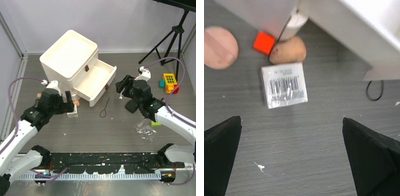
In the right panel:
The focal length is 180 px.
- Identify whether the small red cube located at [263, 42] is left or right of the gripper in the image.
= left
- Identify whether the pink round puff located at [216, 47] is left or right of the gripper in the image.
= left
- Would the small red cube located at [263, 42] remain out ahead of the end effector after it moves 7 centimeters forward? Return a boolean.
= true
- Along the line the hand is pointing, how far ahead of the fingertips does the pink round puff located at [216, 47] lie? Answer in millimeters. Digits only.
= 141
